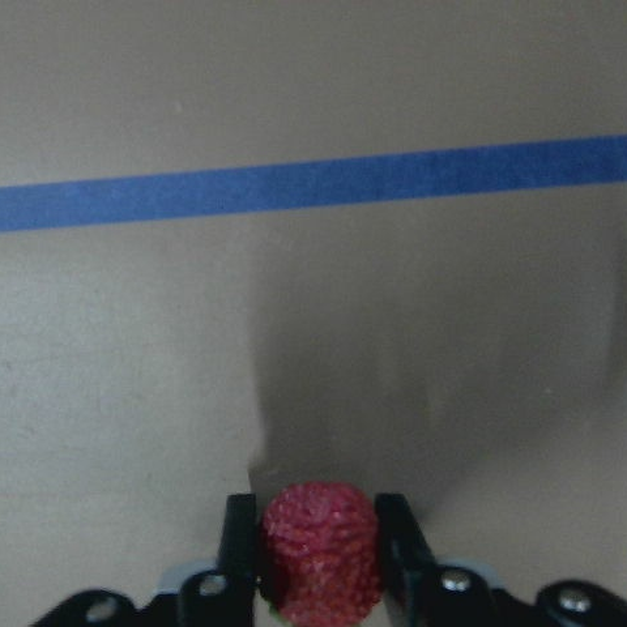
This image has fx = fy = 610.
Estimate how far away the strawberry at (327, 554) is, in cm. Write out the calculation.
Actual span ~ 2.5 cm
Opposite edges: (263, 554), (376, 554)
Span in the image = 376 - 263 = 113 px
Distance = focal length * actual span / span in the image = 610 * 2.5 / 113 = 13.5 cm
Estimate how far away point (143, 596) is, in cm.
17.3
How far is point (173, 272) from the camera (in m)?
0.143
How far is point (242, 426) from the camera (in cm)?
15.5
